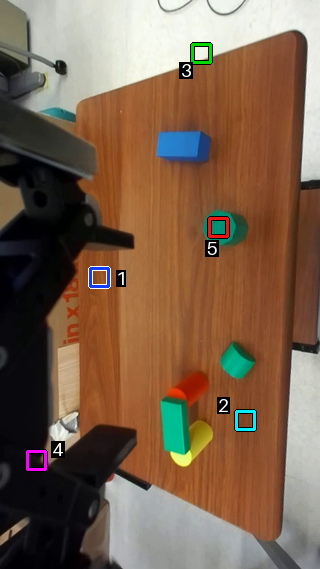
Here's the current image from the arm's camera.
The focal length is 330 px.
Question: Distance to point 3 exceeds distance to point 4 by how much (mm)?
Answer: 1167 mm

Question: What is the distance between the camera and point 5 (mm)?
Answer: 366 mm

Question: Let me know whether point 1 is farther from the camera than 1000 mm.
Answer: no

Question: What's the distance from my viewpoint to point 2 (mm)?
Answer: 415 mm

